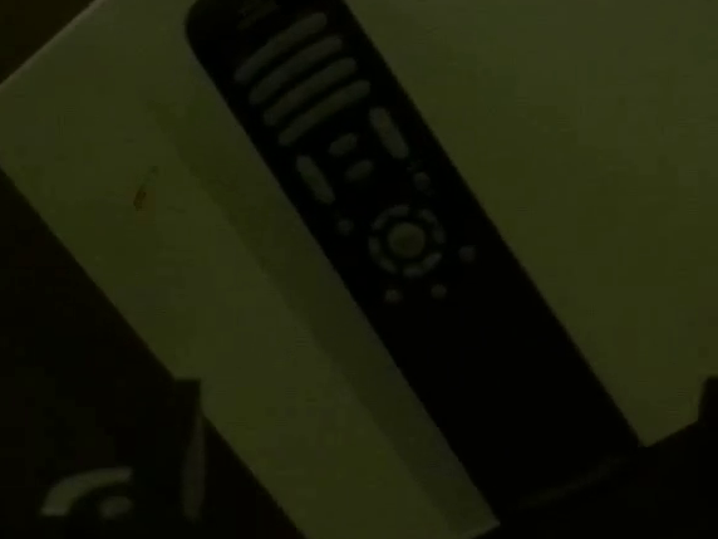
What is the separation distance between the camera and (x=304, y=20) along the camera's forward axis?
0.294 m

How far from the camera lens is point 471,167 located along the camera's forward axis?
33.2 cm

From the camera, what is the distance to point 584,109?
32.3cm

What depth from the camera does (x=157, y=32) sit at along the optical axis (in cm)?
32.4

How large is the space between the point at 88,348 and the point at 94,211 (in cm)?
6.5

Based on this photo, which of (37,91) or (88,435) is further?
(88,435)

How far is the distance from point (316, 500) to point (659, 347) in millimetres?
148

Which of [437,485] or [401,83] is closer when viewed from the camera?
[401,83]

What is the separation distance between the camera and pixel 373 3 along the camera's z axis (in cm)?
31.6

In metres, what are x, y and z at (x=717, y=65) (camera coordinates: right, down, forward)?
(0.117, -0.067, 0.316)

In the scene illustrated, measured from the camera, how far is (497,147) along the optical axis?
0.329 metres

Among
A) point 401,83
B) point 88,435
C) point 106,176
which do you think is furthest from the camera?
point 88,435

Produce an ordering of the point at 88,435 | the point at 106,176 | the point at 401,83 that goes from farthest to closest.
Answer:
the point at 88,435, the point at 106,176, the point at 401,83

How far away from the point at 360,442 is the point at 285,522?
5.6 centimetres

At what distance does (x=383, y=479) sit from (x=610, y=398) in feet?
0.314

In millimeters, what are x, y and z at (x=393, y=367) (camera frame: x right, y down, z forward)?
(13, 38, 358)

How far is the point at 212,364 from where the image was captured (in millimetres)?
364

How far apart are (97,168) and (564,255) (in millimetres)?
175

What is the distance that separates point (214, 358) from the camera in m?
0.363

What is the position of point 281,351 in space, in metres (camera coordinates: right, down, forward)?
(-0.031, 0.032, 0.359)

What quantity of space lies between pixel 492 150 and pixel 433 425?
0.110 metres

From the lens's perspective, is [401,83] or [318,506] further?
[318,506]

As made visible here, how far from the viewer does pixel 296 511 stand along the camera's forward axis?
384 millimetres
